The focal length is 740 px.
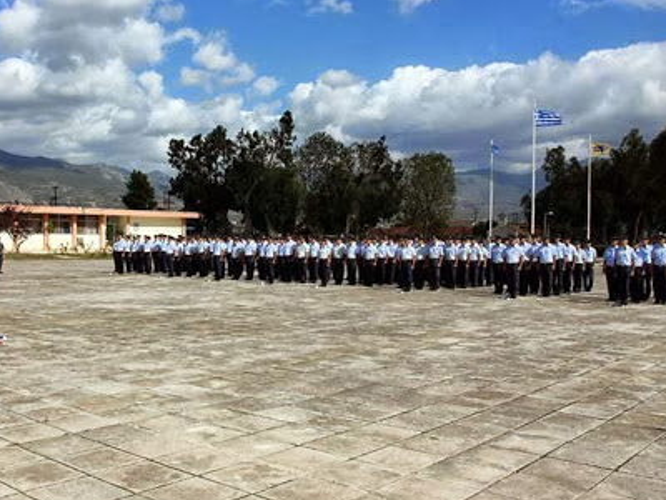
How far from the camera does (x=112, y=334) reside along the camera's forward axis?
422 inches

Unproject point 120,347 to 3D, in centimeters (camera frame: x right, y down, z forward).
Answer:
(-278, 128, 947)

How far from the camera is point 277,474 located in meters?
4.67

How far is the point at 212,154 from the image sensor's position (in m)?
67.9

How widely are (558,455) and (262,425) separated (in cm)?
217

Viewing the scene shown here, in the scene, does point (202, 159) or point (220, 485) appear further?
point (202, 159)

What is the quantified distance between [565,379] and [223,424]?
406 centimetres

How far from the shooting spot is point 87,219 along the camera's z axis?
57427 mm

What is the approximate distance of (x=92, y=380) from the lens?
732 cm

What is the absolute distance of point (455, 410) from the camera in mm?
6552

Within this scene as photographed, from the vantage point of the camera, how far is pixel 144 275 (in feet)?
84.8

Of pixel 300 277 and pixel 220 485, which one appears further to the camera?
pixel 300 277

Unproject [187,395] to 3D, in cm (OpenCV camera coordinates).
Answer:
(-136, 136, 678)

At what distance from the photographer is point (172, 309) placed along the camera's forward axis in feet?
47.5

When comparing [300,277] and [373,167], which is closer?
[300,277]

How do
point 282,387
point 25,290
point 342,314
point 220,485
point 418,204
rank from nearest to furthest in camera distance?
point 220,485, point 282,387, point 342,314, point 25,290, point 418,204

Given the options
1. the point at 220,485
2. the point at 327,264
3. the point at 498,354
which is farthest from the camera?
the point at 327,264

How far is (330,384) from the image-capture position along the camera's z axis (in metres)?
7.55

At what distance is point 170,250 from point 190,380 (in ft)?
63.1

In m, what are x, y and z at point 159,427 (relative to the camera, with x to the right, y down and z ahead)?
(-1.36, 1.38, 5.66)

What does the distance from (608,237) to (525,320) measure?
50.9m

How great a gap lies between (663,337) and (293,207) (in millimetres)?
52599

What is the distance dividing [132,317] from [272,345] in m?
4.04
